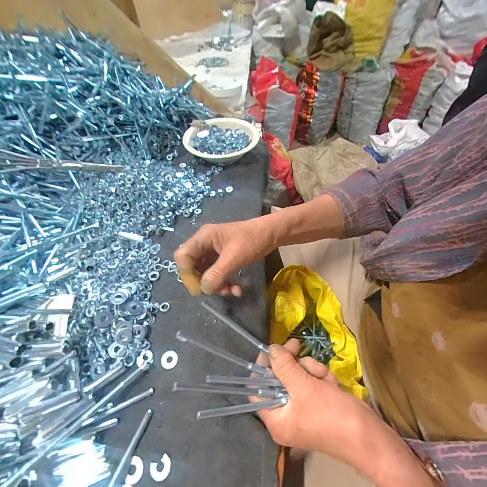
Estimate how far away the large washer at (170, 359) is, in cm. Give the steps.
Opposite edges: (169, 350), (169, 369)
Actual size: about 2.3 cm
Size in the image = 369 - 350 = 19 px
Focal length: about 230 px
Depth = focal length * actual size / size in the image = 230 * 2.3 / 19 = 27.8 cm
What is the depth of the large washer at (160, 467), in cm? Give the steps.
Opposite edges: (163, 454), (163, 480)
Actual size: about 2.4 cm
Size in the image = 480 - 454 = 26 px
Depth = focal length * actual size / size in the image = 230 * 2.4 / 26 = 21.2 cm
